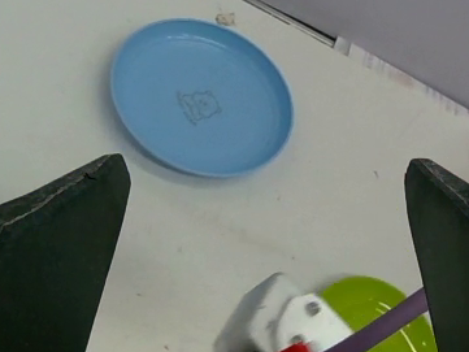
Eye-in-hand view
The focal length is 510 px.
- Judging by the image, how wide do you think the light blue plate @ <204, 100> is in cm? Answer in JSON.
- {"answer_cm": 19.7}
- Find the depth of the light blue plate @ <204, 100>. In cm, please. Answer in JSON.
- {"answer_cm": 55.5}
